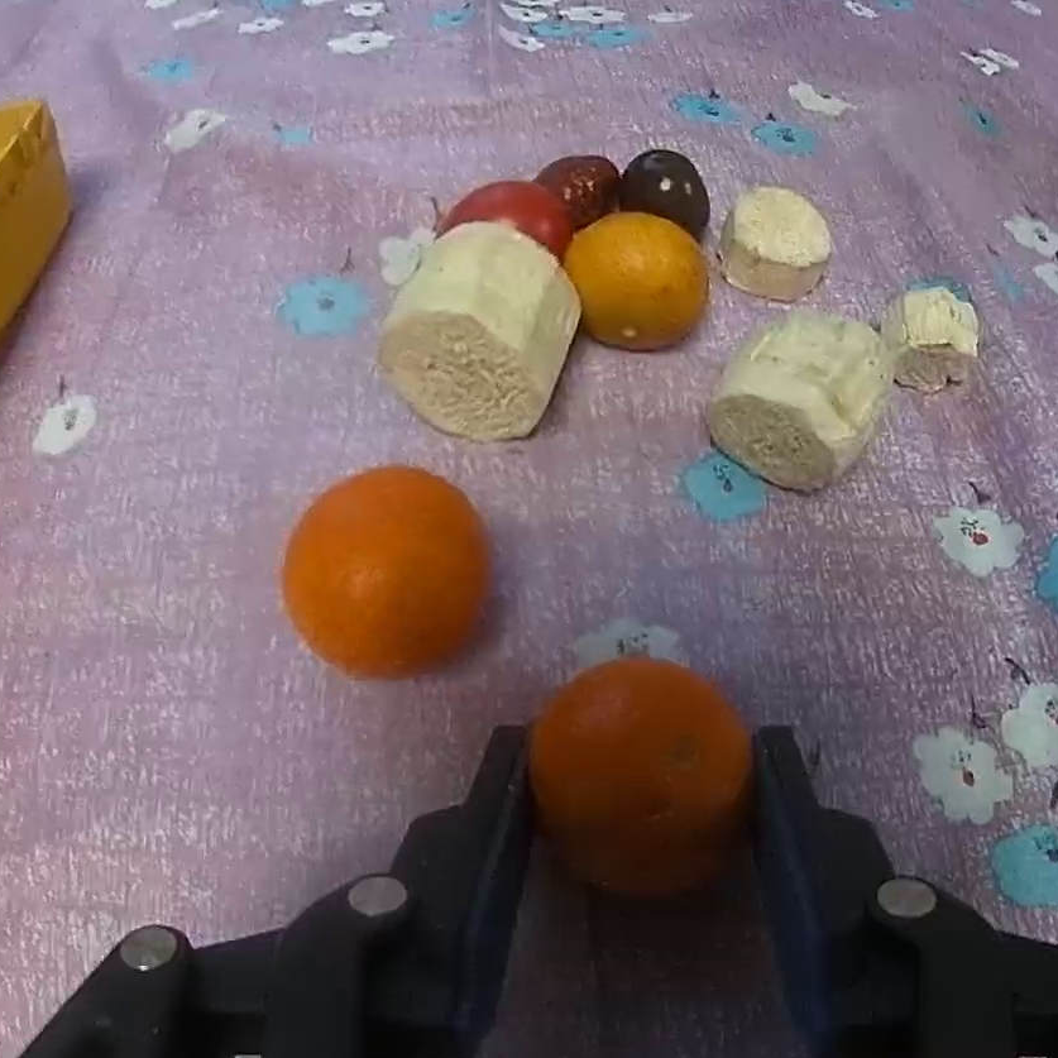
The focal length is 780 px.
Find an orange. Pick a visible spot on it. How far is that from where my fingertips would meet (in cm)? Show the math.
Where the fingertips would meet: pixel (635, 749), depth ~ 13.1 cm
Orange: pixel (641, 775), depth ~ 9.8 cm
Ahead = object depth - fingertip depth = 9.8 - 13.1 = -3.3 cm
Right of the fingertips ~ 0.1 cm
Down from the fingertips ~ -0.5 cm
Straight-line distance = sqrt(ahead**2 + right**2 + down**2) = sqrt((-3.3)**2 + 0.1**2 + (-0.5)**2) = 3.3 cm
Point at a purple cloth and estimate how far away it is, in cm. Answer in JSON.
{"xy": [776, 94], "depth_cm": 25.2}
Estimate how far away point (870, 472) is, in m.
0.17
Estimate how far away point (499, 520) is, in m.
0.15
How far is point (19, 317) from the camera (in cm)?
15.9
